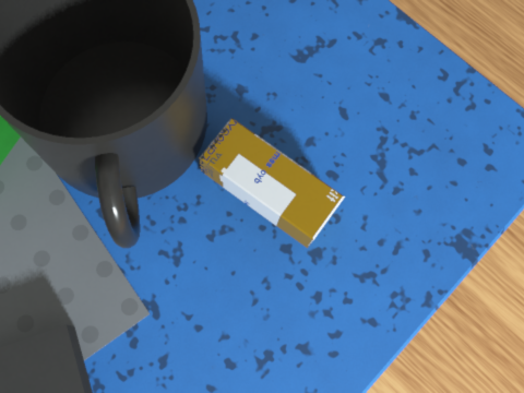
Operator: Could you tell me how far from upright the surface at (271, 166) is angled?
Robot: 90°
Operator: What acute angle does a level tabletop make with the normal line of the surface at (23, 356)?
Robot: 90°
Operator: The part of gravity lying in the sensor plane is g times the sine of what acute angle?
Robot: 15°
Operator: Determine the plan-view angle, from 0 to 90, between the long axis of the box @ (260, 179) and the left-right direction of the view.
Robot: 36°
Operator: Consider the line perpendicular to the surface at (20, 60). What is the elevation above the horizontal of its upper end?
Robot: 0°
